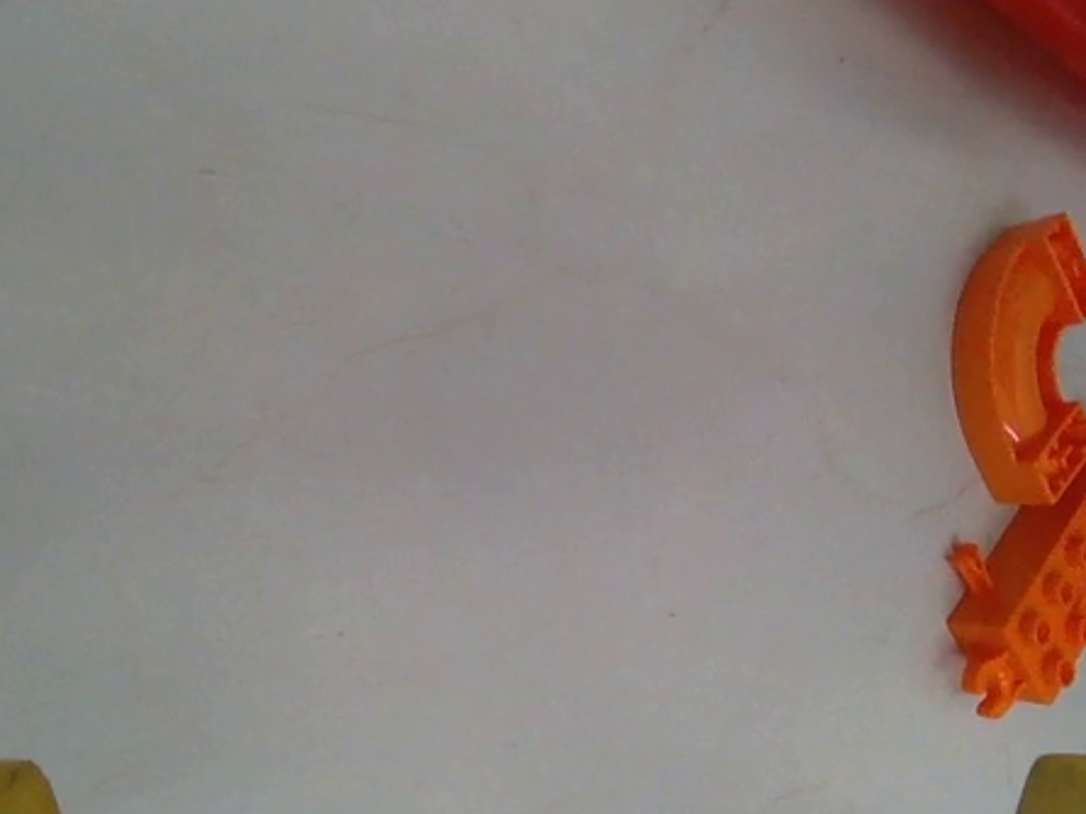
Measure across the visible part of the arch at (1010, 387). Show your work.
Actual size ≈ 8.4 cm
Edges: (991, 490), (1044, 218)
Apparent size = √((1044 - 991)² + (490 - 218)²) = 277 px
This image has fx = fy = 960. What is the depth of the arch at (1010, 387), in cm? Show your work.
Distance = focal length × actual size / apparent size = 960 × 8.4 / 277 = 29.1 cm
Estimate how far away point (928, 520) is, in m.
0.28
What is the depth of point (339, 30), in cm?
19.2
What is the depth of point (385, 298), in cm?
19.5
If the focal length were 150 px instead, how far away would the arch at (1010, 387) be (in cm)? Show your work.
Distance = focal length × actual size / apparent size = 150 × 8.4 / 277 = 4.5 cm
